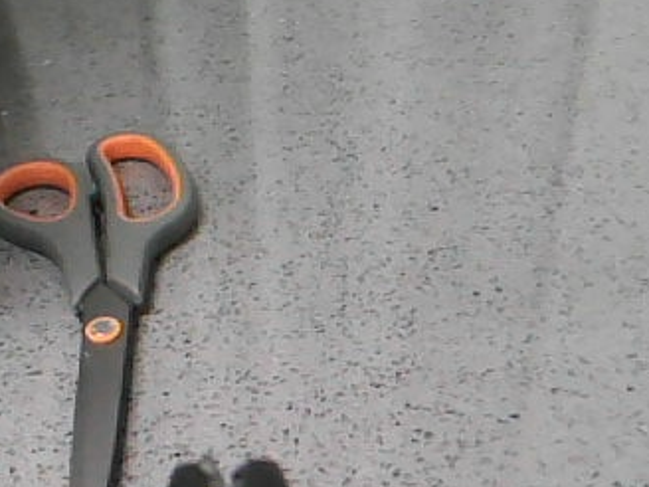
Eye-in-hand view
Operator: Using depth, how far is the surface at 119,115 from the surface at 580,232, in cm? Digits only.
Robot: 19.9
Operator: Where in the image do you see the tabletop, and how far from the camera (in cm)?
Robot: 537,210, 36.0 centimetres
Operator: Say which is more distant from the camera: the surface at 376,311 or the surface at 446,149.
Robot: surface at 446,149
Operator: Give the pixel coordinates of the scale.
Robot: Scale not found.
